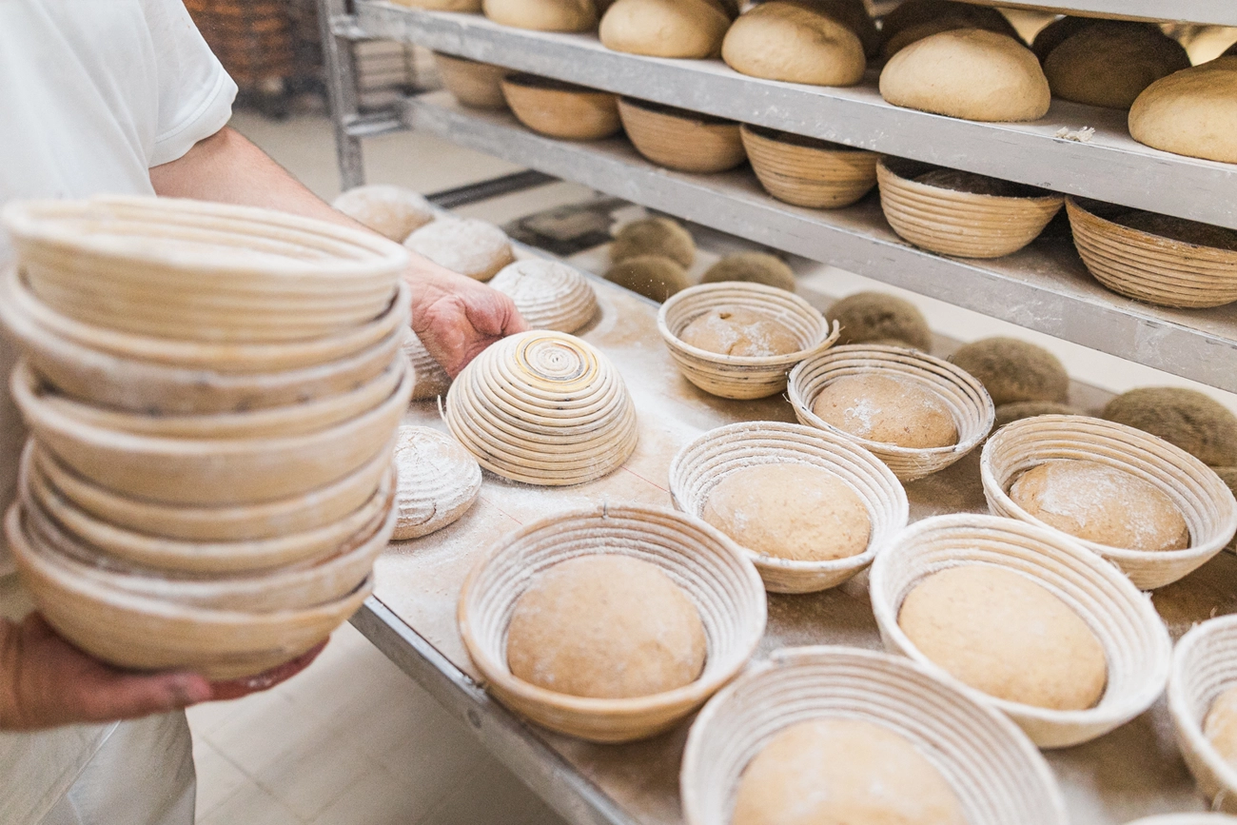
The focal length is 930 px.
In the real world, the longest dimension of the round banneton basket @ (210, 455) is about 19 cm.
When the round dough ball @ (1005, 636) and the round banneton basket @ (210, 455) are compared by distance to the camera, the closer is the round banneton basket.
In the real world, the longest dimension of the round dough ball @ (1005, 636) is about 16 cm.
Measured in 3D, the distance from the round banneton basket @ (210, 455) to the round dough ball @ (1005, 636) is 56 cm.
